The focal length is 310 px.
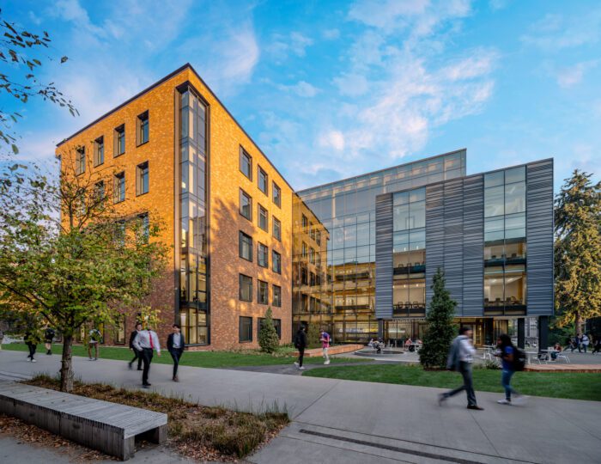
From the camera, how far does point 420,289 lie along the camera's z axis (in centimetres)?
3033

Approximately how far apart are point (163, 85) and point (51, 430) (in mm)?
22581

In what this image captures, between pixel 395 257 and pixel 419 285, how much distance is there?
143 inches

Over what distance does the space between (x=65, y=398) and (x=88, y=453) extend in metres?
1.95

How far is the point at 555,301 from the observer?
99.8 ft

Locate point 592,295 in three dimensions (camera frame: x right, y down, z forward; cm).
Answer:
(2720, 587, 2848)

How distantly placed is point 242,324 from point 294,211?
60.0 ft

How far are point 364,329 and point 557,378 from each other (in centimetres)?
2411

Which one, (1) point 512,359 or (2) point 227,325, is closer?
(1) point 512,359

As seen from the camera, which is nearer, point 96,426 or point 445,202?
point 96,426

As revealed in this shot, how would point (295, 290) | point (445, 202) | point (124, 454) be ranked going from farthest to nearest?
point (295, 290) > point (445, 202) > point (124, 454)

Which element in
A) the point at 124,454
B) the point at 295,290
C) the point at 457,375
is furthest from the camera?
the point at 295,290

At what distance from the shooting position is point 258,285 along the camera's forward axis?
2919 cm

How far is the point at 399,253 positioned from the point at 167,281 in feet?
73.1

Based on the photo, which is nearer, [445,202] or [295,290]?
[445,202]

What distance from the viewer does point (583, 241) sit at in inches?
1158

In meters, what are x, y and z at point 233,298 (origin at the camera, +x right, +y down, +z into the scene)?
(-5.30, 5.30, 24.39)

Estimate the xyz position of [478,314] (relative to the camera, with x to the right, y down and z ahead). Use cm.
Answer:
(1563, 719, 2686)

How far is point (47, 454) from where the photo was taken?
451 cm

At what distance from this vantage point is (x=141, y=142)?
22922mm

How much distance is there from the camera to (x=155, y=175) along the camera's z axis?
21.4 m

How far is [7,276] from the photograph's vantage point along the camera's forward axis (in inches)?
260

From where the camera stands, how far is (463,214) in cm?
2873
